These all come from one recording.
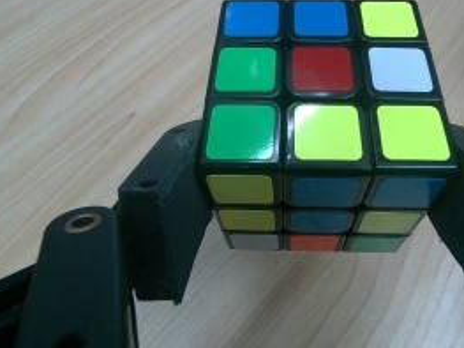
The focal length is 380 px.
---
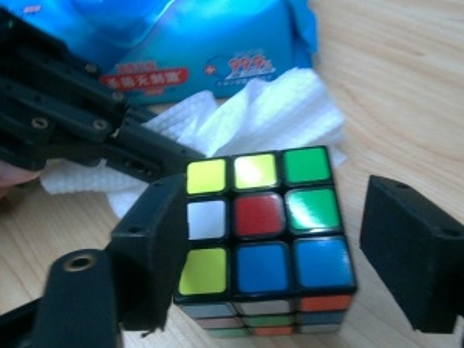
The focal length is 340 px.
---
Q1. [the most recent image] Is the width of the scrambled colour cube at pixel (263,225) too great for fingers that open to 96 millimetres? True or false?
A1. False.

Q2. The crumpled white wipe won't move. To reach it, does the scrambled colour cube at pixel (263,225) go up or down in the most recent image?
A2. up

